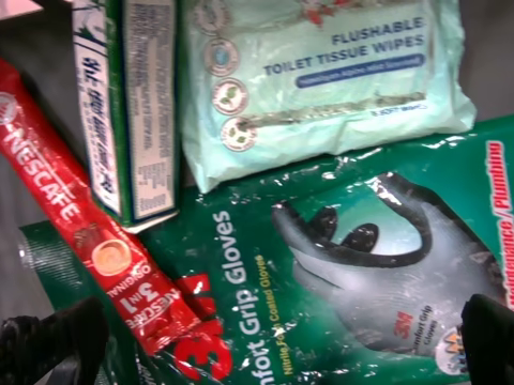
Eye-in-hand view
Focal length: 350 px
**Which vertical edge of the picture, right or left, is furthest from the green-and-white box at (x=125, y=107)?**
right

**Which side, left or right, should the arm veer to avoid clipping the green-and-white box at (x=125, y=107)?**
right

